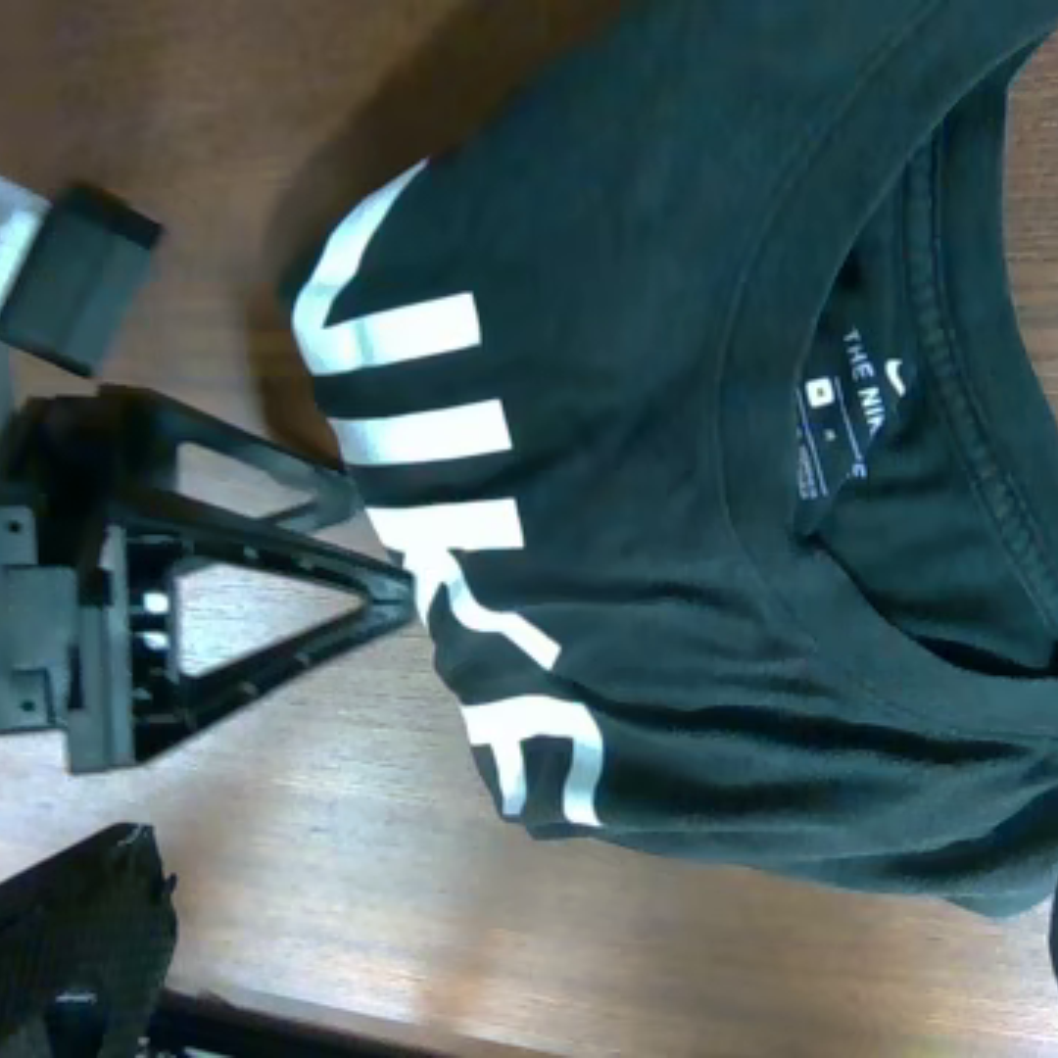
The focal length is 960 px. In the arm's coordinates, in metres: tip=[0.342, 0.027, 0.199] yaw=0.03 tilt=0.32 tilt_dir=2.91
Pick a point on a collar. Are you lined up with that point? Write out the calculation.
Collar: pixel (859, 442)
Spot straight below the gripper: (817, 440)
Gap right in the picture: about 0.010 m
Gap up in the picture: about 0.000 m
Picture right, in the arm's axes = (cos(yaw), sin(yaw)) = (cos(0.03), sin(0.03)) = (1.000, 0.030)
Picture up, in the arm's axes = (-sin(yaw), cos(yaw)) = (-0.030, 1.000)
Move = gap right * picture right + gap up * picture up = 0.010 * (1.000, 0.030) + 0.000 * (-0.030, 1.000) = (0.010, 0.000) m
Goal = tip + move = (0.342, 0.027) + (0.010, 0.000) = (0.352, 0.027) m
Distance to move = sqrt(0.010^2 + 0.000^2) = 0.010 m
Lined up (within 0.02 m)? 0.010 < 0.02, so yes
